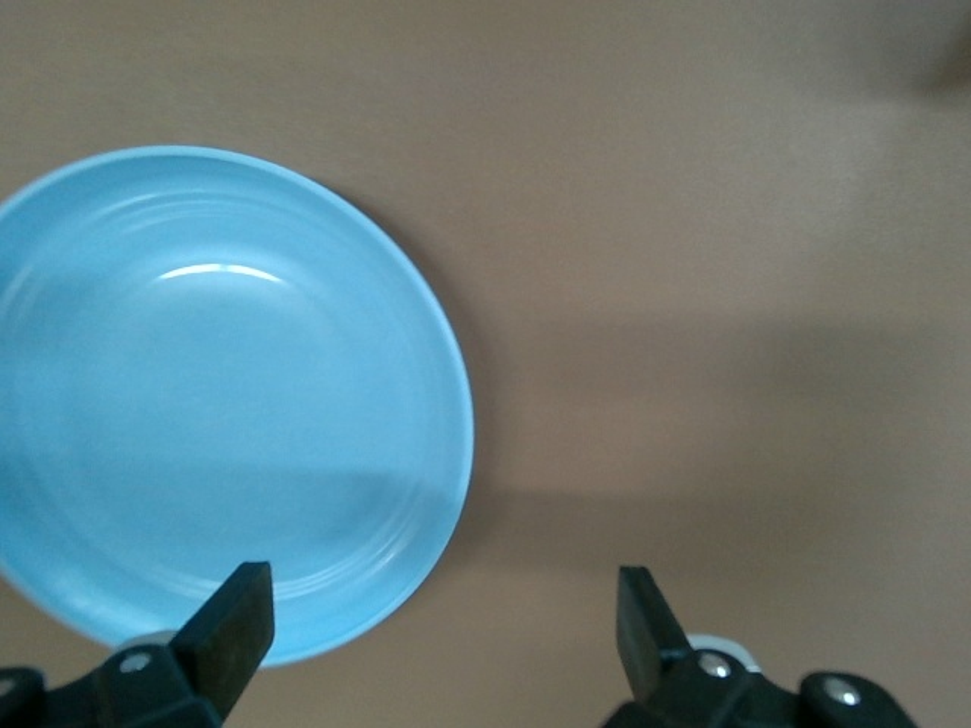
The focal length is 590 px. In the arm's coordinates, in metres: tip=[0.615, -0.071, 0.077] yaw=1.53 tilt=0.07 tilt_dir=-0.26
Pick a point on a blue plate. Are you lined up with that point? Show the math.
Blue plate: at (234, 382)
Where the gripper would land: (461, 494)
Gap right in the picture: about -0.090 m
Gap up in the picture: about 0.041 m
Picture right, in the arm's axes = (cos(yaw), sin(yaw)) = (cos(1.53), sin(1.53)) = (0.041, 0.999)
Picture up, in the arm's axes = (-sin(yaw), cos(yaw)) = (-0.999, 0.041)
Move = gap right * picture right + gap up * picture up = -0.090 * (0.041, 0.999) + 0.041 * (-0.999, 0.041) = (-0.045, -0.088) m
Goal = tip + move = (0.615, -0.071) + (-0.045, -0.088) = (0.570, -0.159) m
Distance to move = sqrt((-0.045)^2 + (-0.088)^2) = 0.099 m
Lined up (within 0.02 m)? 0.099 >= 0.02, so no
